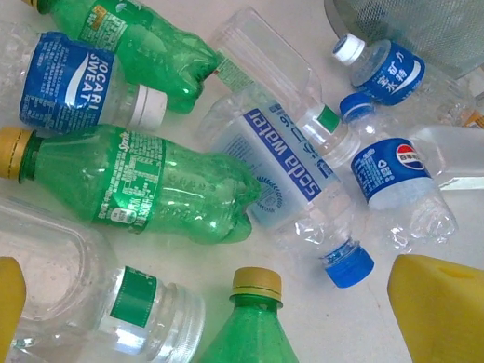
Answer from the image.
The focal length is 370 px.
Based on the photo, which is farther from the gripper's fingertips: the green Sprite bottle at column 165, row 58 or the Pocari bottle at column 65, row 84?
green Sprite bottle
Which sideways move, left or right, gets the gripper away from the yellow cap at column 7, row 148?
right
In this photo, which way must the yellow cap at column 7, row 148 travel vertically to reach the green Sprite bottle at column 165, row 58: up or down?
up
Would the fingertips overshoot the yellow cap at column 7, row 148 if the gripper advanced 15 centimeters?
yes
